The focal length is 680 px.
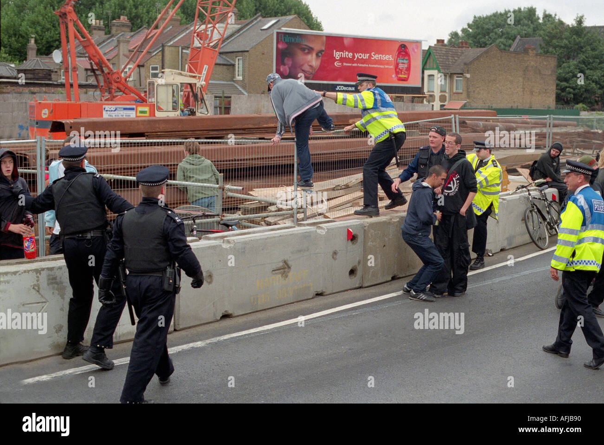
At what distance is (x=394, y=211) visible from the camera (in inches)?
429

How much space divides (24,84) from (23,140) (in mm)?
40174

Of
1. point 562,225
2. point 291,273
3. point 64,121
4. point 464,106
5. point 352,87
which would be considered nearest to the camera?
point 562,225

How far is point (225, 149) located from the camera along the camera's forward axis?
36.5 ft

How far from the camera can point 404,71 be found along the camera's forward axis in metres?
46.3

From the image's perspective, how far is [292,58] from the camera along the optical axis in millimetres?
40403

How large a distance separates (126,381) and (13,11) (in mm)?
80910

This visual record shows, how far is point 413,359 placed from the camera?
7001 millimetres

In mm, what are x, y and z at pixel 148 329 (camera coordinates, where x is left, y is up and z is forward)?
(1284, -895, 5687)

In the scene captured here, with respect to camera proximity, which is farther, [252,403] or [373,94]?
[373,94]

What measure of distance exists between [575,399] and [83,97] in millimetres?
43361

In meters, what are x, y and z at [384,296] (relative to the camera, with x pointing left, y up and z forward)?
(-1.15, -1.03, 9.50)

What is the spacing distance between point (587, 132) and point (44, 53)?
68.5 m

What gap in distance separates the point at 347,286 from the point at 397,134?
2.39 meters

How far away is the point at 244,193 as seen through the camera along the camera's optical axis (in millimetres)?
10296

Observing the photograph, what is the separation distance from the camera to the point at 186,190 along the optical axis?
9.83 m

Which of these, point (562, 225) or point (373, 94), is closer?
point (562, 225)

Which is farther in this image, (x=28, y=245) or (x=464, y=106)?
(x=464, y=106)

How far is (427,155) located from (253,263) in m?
3.12

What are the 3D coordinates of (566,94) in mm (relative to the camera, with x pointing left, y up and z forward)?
(-27649, 13314, 71005)

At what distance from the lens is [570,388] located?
629 centimetres

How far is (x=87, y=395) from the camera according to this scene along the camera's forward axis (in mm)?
6000

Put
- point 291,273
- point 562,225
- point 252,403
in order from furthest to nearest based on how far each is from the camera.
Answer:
point 291,273, point 562,225, point 252,403
